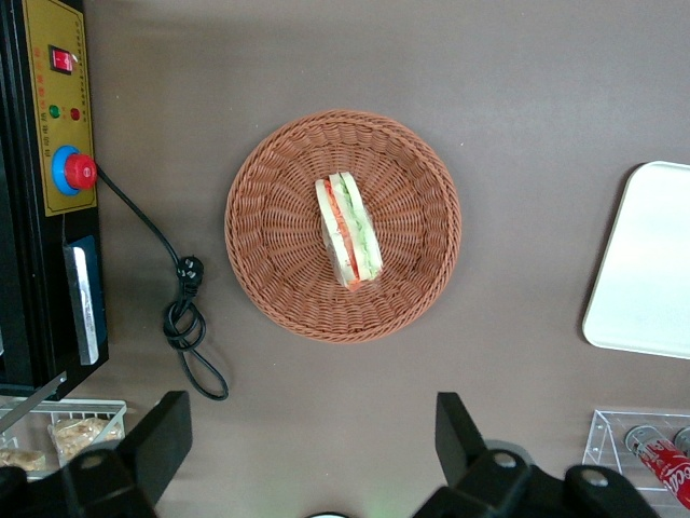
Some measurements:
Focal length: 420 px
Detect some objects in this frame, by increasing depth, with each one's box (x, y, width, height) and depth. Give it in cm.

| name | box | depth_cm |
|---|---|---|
| wrapped sandwich | [315, 173, 68, 118] | 47.6 |
| red soda can | [624, 425, 66, 84] | 56.7 |
| round wicker basket | [225, 110, 236, 233] | 56.9 |
| white tray | [583, 162, 107, 196] | 58.8 |
| packaged bread | [49, 418, 75, 46] | 61.7 |
| white wire basket | [582, 410, 108, 108] | 65.3 |
| white wire basket | [0, 398, 127, 82] | 65.7 |

